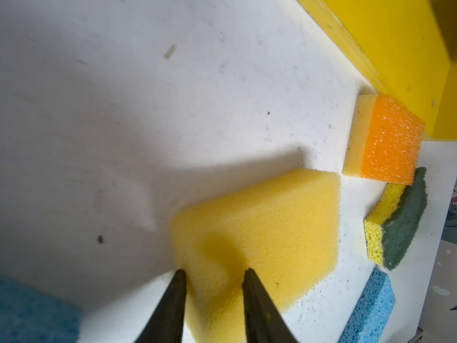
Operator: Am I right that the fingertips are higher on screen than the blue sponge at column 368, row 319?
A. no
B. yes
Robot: B. yes
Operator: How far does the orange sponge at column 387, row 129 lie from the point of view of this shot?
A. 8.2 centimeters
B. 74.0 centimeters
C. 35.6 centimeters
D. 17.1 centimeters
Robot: D. 17.1 centimeters
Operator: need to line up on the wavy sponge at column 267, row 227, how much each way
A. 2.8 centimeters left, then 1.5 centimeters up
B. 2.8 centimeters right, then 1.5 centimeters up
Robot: B. 2.8 centimeters right, then 1.5 centimeters up
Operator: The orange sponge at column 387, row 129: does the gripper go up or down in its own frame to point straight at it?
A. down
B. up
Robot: B. up
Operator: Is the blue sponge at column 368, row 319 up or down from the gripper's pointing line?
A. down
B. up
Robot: A. down
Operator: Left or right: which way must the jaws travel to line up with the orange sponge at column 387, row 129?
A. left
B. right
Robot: B. right
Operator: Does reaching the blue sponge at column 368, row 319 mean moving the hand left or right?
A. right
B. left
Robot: A. right
